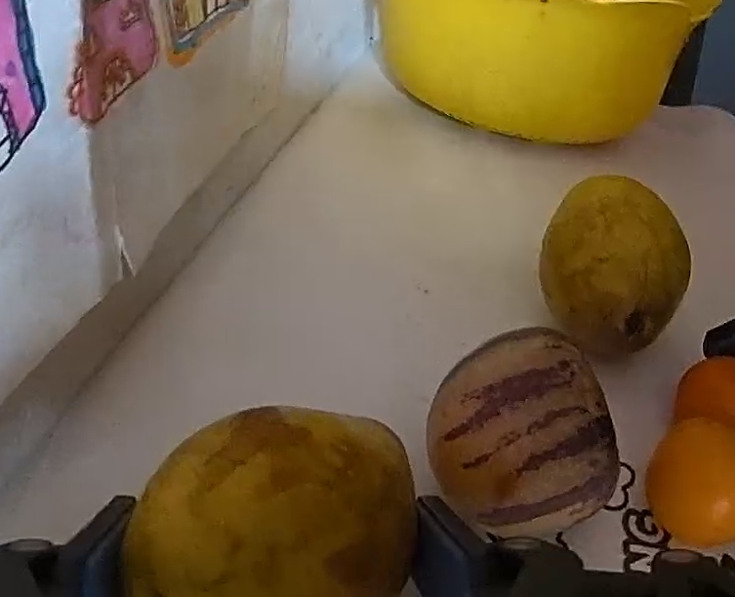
camera range to the yellow bowl at column 532, row 62	339 mm
mottled yellow mango in view	yes
